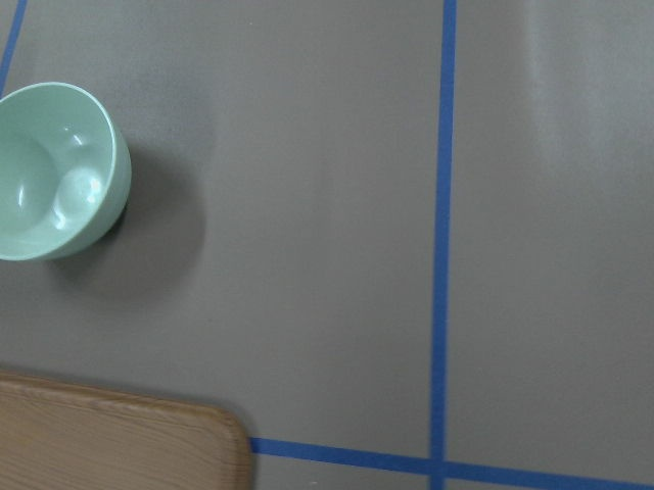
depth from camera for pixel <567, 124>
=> 32.9 cm.
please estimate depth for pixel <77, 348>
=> 36.3 cm.
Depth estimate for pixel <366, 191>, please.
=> 34.7 cm.
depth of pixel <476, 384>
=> 30.6 cm.
